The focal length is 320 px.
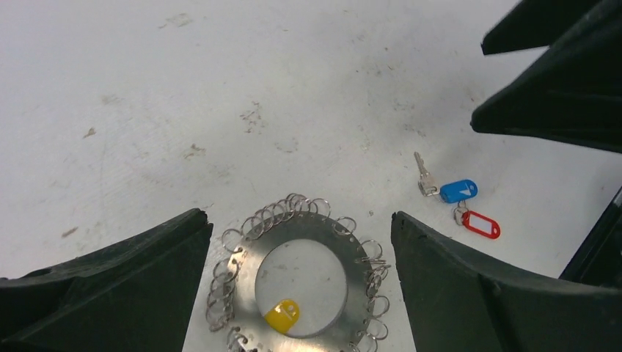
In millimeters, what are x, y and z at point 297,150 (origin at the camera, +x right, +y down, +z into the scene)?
(-12, -31, 335)

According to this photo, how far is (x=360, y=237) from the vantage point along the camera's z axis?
32.1cm

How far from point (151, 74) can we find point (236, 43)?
0.325 feet

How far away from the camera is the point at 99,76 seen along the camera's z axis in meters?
0.313

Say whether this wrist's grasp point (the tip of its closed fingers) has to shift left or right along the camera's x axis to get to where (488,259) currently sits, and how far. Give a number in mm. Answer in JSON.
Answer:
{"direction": "right", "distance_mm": 55}

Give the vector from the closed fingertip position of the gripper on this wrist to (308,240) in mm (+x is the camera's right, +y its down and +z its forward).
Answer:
(4, 41, 158)

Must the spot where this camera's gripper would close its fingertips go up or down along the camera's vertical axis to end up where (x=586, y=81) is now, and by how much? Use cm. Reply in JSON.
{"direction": "up", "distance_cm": 5.8}

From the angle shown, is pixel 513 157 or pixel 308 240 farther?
pixel 513 157

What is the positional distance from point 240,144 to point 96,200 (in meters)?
0.137

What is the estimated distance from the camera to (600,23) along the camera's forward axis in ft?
0.392

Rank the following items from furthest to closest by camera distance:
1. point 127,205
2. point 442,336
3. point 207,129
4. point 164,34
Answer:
point 164,34 → point 207,129 → point 127,205 → point 442,336

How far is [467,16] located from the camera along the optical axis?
18.34 inches

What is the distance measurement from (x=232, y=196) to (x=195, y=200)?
3.4 centimetres

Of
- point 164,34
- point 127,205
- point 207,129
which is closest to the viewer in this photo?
point 127,205

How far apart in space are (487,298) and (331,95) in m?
0.325

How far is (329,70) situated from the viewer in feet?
1.241

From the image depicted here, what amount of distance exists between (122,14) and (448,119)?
0.395 m

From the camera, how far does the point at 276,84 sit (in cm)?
35.5

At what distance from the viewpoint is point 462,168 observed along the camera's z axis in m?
0.376

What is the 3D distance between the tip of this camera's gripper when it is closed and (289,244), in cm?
16.0

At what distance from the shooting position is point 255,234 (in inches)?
11.68

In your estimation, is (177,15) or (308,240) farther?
(177,15)

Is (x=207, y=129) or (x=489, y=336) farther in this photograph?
(x=207, y=129)

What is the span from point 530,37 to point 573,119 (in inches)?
3.74

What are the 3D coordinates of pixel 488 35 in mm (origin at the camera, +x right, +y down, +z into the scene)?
(123, -99, 216)

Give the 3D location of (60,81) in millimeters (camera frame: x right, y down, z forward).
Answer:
(-240, -95, 303)

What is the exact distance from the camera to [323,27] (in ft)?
1.303
